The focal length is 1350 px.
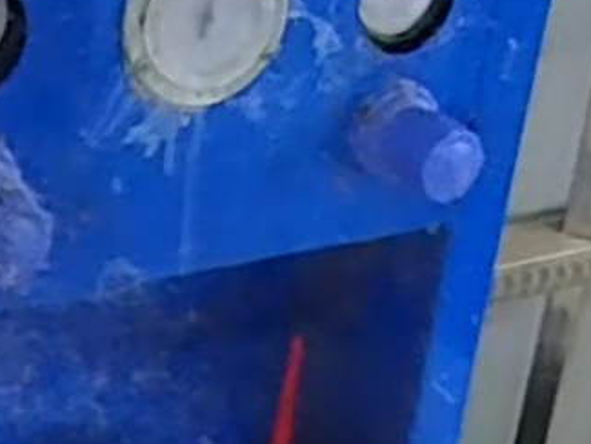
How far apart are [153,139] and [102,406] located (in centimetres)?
22.0

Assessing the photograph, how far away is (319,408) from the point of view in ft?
2.241

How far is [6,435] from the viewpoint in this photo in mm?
599

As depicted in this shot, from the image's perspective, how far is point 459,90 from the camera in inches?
19.70

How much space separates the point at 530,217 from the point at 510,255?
0.086ft

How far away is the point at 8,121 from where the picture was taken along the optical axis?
0.402m

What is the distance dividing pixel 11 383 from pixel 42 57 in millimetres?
229

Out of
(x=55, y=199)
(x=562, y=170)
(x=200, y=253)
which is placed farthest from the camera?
(x=562, y=170)

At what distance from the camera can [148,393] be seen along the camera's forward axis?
2.074 ft

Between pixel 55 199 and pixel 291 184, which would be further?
pixel 291 184

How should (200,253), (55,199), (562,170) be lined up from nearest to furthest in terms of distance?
(55,199), (200,253), (562,170)

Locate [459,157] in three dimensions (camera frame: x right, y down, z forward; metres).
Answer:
(0.056, -0.022, 0.462)

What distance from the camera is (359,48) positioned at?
18.38 inches

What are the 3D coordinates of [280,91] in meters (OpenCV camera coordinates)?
(-0.005, -0.044, 0.455)

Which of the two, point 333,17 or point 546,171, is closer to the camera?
point 333,17

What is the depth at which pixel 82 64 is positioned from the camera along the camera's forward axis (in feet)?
1.341

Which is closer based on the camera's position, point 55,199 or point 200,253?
point 55,199

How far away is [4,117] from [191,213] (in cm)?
8.4

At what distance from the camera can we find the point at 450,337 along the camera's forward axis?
566mm

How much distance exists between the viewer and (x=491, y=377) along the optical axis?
0.851 m

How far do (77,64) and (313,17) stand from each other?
0.283 feet

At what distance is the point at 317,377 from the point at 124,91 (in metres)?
0.294

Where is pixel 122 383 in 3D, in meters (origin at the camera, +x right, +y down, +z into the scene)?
(-0.080, 0.074, 0.621)
